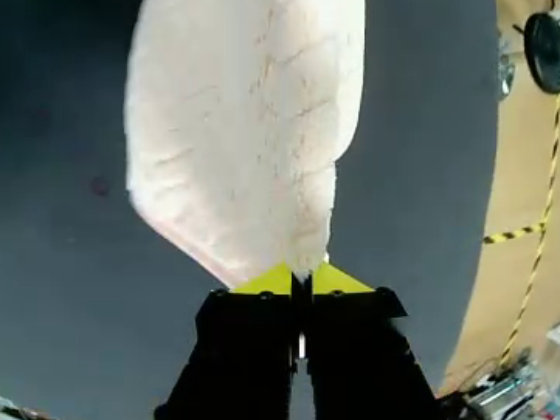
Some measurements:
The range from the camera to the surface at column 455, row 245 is 13 in.
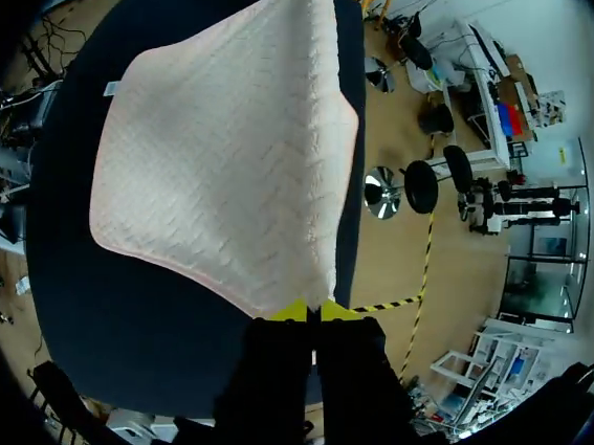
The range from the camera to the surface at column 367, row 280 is 53 in.
